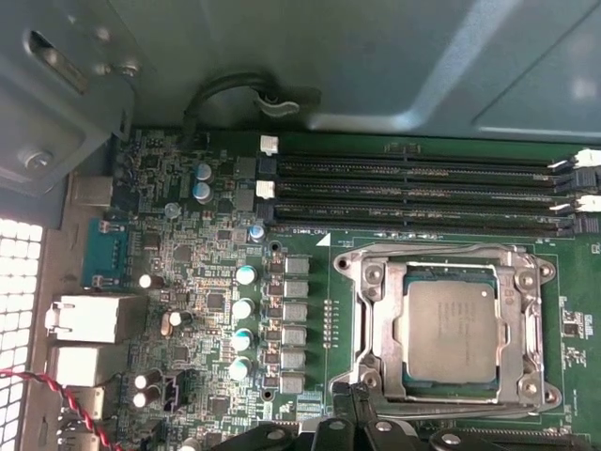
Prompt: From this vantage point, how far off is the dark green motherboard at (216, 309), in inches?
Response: about 6.7 in

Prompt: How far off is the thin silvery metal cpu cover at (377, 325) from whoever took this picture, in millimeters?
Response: about 164 mm

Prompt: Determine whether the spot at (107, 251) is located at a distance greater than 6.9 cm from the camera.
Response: yep

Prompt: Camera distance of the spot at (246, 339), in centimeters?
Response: about 16.1 cm

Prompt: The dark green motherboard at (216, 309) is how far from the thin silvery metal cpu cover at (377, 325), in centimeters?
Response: about 7.3 cm

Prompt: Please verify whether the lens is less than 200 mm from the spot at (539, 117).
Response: yep

